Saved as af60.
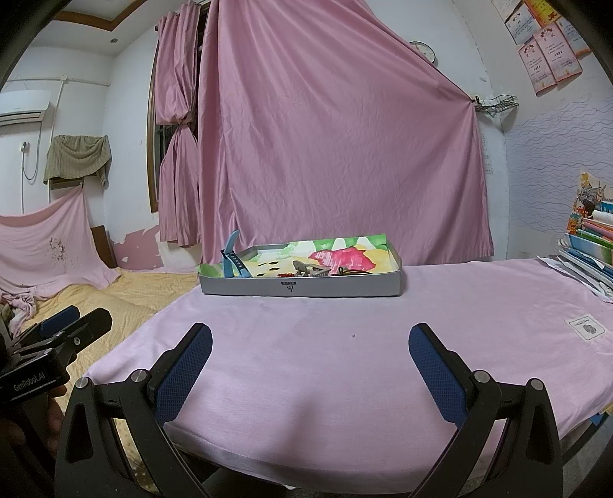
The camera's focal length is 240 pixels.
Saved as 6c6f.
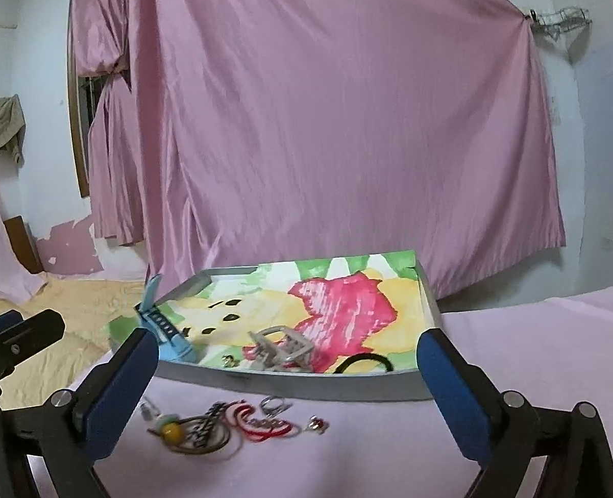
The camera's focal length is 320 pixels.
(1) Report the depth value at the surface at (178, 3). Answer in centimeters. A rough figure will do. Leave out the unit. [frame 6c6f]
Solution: 88
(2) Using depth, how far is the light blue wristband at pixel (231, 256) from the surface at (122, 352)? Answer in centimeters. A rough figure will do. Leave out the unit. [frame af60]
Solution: 24
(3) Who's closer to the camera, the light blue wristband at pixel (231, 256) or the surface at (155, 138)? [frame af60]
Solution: light blue wristband at pixel (231, 256)
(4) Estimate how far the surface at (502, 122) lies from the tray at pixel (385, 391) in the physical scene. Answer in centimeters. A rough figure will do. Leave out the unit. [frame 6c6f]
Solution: 102
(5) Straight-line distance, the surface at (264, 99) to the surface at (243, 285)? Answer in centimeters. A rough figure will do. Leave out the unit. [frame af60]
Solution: 117
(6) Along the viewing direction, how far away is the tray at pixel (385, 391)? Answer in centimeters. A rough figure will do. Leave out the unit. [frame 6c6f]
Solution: 22
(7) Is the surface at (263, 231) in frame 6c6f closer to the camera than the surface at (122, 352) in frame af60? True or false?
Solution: false
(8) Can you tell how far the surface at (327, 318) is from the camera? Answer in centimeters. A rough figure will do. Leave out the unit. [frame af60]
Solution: 29
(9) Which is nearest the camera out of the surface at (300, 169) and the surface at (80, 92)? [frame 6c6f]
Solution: surface at (300, 169)
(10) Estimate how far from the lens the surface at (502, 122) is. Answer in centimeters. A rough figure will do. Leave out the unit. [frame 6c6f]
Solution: 85
